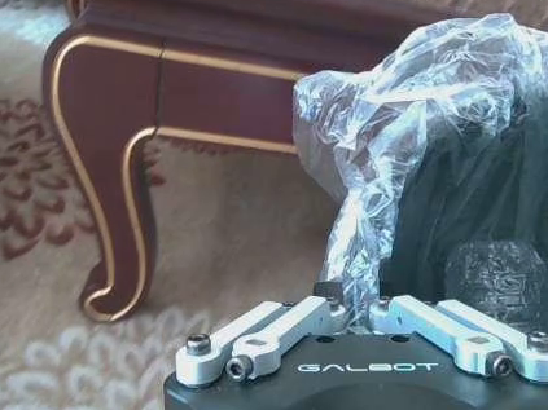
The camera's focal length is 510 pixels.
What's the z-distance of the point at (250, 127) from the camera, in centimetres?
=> 56.2 centimetres
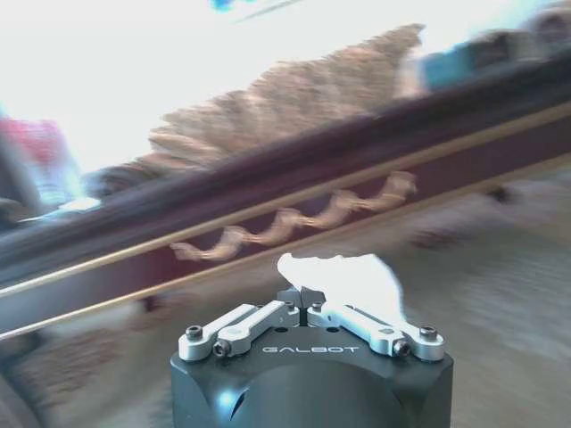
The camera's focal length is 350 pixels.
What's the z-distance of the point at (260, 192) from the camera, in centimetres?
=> 60.1 centimetres
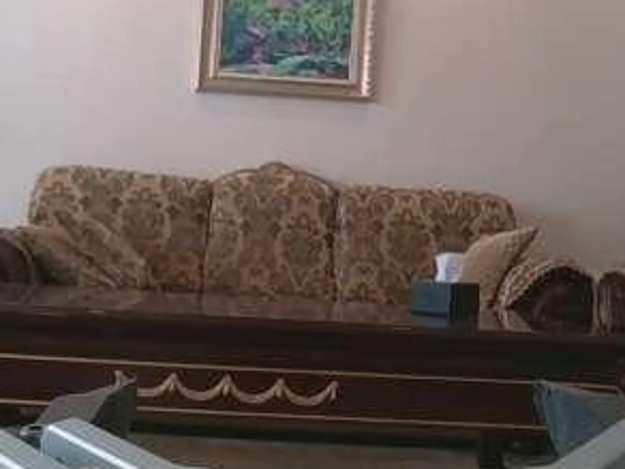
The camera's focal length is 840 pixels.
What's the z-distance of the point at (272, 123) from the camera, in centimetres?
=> 364.5 centimetres
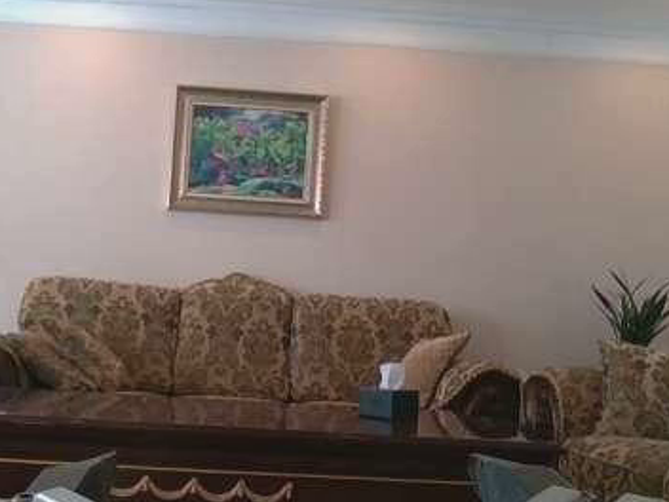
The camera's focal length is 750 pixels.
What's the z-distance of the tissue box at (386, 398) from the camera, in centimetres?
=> 195.6 centimetres
